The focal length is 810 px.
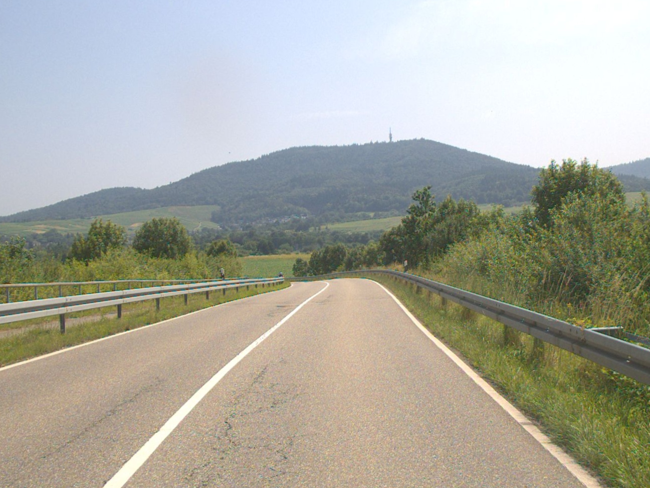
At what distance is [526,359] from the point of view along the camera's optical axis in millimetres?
9500

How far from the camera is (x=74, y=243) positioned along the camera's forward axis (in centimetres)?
4529

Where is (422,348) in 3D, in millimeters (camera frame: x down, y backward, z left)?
(1532, -12372, -1500)

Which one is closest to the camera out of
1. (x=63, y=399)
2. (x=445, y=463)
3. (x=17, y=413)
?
(x=445, y=463)

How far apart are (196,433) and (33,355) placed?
660cm

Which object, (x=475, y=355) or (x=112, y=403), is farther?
(x=475, y=355)

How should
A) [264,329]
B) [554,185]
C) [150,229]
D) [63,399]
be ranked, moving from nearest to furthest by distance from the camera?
[63,399] < [264,329] < [554,185] < [150,229]

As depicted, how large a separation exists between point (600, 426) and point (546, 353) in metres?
4.37

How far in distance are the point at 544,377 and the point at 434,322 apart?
8.24 m

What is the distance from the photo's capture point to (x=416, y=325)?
16.7 meters

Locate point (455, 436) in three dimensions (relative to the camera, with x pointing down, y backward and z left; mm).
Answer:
(1492, -6553, -1066)

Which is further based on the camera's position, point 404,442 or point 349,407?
point 349,407

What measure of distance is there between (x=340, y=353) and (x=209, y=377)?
9.07 ft

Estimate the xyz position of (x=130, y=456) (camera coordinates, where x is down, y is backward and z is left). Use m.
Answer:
(1.45, -5.83, 1.40)

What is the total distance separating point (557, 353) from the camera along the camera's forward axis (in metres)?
10.2

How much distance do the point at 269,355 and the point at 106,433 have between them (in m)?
5.18

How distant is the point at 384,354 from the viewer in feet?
38.1

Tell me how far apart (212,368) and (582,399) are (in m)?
5.17

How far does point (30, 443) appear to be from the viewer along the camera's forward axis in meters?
6.39

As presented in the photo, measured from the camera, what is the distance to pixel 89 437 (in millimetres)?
6558

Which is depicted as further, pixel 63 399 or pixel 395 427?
pixel 63 399

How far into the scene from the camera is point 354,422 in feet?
23.1

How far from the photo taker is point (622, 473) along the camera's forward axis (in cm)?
520
